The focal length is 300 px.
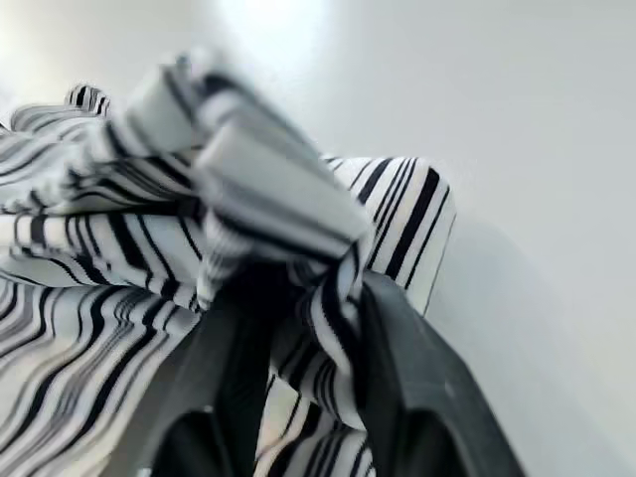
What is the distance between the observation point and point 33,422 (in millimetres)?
117

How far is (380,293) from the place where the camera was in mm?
69

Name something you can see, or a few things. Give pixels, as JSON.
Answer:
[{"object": "bunched fabric", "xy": [238, 190]}]

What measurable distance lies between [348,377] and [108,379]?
0.103 meters

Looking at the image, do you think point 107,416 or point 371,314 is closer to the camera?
point 371,314

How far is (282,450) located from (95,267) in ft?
0.291

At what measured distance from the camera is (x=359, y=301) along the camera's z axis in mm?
70

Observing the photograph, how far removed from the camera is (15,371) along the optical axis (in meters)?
0.126

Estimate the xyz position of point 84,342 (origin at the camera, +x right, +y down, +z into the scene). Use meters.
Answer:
(-0.097, 0.036, 0.127)

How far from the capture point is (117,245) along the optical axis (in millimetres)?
98

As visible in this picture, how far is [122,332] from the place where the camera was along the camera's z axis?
0.404ft

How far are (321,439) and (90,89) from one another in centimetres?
23.6

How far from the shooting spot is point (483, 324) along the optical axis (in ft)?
0.316

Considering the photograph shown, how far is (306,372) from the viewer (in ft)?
0.272

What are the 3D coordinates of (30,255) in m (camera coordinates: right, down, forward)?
(-0.111, 0.000, 0.116)

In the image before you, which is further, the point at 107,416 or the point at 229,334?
the point at 107,416

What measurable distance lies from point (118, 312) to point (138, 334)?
1.3cm
